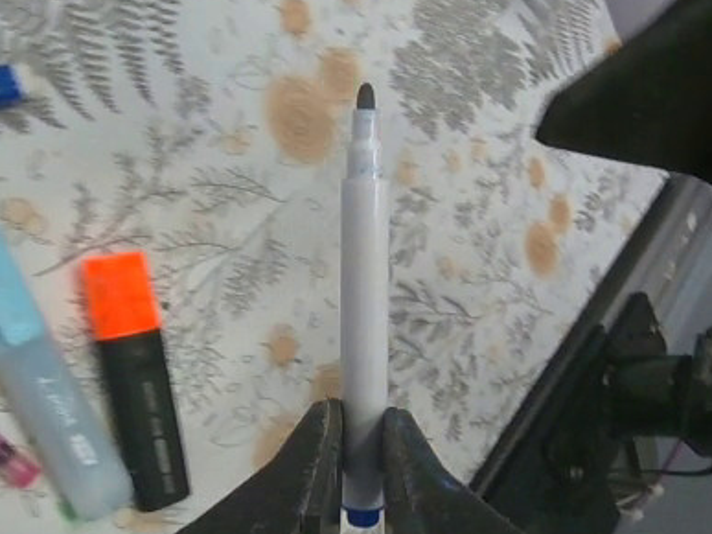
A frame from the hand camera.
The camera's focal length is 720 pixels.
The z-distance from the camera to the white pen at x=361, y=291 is 5.4 in.
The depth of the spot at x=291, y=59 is 15.0 in.
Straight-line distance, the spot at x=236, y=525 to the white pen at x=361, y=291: 2.5 in.
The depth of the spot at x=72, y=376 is 10.7 in.
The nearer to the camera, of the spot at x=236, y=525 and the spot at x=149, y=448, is the spot at x=236, y=525.
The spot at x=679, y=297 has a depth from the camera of 26.3 in.
